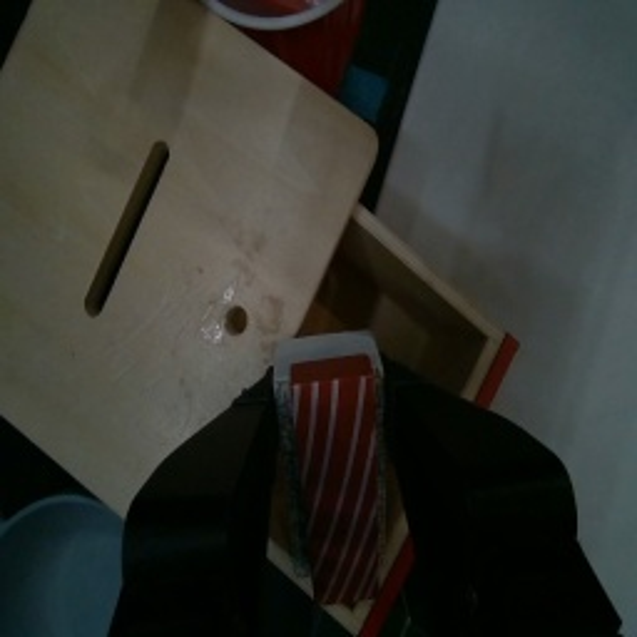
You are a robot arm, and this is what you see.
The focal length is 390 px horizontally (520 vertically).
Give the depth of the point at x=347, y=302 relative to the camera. 261 millimetres.
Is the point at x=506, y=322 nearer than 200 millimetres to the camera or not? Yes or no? No.
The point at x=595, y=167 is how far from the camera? 247 millimetres.
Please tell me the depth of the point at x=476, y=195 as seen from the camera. 250 millimetres.
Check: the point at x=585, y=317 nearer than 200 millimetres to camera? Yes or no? No.
